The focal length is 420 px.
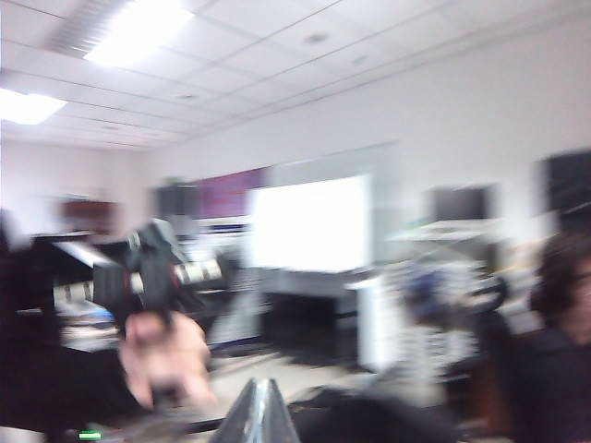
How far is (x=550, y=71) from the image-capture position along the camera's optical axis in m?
3.019

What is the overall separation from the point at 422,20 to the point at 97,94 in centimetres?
295.5

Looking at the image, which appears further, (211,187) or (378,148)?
(211,187)

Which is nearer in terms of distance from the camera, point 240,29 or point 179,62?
point 240,29

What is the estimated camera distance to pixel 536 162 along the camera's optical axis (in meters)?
3.056

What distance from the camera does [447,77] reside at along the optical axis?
3.526m

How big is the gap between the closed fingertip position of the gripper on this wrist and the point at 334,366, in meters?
3.664

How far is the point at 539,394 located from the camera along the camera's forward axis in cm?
120.2

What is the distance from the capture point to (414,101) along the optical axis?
3.721m

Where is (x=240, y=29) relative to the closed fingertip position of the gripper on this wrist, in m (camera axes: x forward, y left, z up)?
(2.896, 0.419, 1.393)

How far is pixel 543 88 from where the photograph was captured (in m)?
3.045

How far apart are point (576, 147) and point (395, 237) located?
149.8 cm

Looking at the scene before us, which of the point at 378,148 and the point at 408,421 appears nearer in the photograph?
the point at 408,421

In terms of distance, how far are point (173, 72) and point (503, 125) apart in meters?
2.735

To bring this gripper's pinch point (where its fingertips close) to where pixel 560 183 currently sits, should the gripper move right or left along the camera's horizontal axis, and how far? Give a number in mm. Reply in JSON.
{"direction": "right", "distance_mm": 1744}

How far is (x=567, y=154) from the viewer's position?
2815 mm

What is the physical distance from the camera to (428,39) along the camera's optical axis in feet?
10.515

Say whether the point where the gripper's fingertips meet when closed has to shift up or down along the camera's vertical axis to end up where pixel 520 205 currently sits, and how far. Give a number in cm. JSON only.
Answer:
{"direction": "up", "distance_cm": 14.6}

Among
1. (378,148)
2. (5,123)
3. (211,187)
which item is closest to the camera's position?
(378,148)

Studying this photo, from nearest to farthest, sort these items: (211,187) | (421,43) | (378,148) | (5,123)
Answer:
1. (421,43)
2. (378,148)
3. (5,123)
4. (211,187)

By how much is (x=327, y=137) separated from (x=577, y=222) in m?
2.404

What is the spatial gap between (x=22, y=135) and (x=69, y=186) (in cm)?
75.3

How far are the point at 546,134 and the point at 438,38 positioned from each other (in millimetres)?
1061

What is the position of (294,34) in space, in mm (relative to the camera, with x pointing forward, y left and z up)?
(3099, 50, 1364)

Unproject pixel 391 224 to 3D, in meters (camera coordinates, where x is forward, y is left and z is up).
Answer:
(3.782, -0.820, -0.042)

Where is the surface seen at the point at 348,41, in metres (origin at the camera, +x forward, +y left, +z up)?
(3.227, -0.364, 1.371)

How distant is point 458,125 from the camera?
11.301 ft
